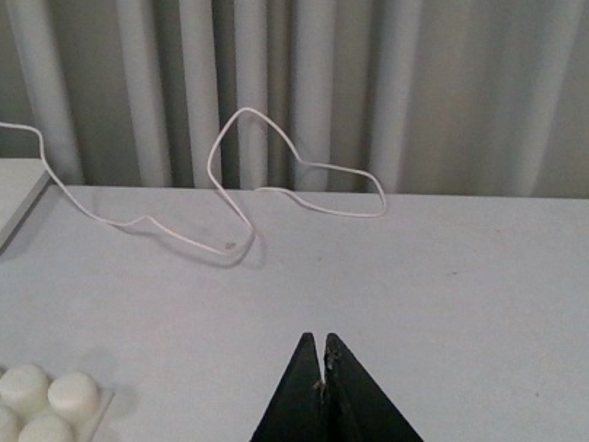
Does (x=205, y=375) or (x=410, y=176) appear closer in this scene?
(x=205, y=375)

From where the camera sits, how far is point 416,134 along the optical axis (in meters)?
0.59

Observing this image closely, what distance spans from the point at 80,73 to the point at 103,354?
0.31 meters

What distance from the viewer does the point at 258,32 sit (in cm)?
49.8

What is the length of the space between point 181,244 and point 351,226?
15.0cm

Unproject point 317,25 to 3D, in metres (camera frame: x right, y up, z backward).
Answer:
(0.019, 0.167, -0.495)

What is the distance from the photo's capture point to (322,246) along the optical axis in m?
0.49

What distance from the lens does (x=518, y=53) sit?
0.55 m

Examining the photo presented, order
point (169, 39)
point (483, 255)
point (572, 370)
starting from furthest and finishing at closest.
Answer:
point (169, 39) → point (483, 255) → point (572, 370)

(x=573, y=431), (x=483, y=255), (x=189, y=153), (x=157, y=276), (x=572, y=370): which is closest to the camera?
(x=573, y=431)

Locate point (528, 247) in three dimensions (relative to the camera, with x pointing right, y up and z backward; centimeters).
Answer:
(19.6, -2.3, -49.7)

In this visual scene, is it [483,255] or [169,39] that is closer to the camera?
[483,255]

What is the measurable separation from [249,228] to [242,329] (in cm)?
12.5

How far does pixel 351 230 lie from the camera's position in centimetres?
51.1

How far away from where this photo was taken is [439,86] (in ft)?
1.86

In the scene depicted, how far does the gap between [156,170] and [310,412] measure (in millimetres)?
540

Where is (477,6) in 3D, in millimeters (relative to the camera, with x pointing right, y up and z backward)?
(165, 195, -532)

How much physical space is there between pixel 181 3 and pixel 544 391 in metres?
0.41

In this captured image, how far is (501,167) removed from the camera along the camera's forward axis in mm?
600

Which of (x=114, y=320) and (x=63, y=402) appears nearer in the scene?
(x=63, y=402)

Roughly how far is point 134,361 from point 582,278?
343 mm

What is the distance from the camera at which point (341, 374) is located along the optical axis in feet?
0.28

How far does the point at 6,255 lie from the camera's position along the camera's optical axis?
466 millimetres
